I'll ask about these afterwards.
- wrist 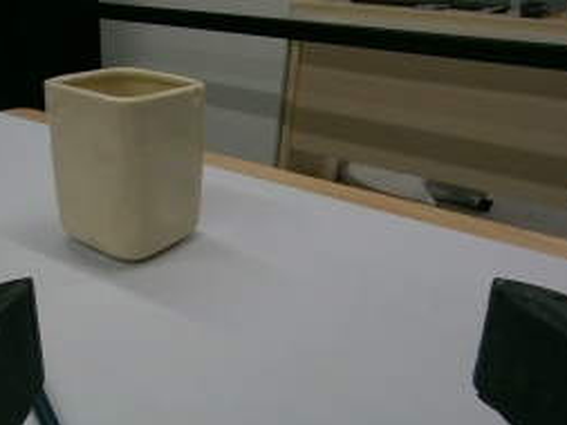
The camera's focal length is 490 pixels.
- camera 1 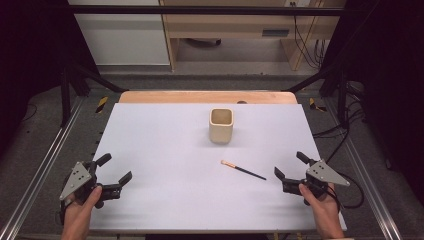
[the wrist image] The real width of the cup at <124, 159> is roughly 96 millimeters.
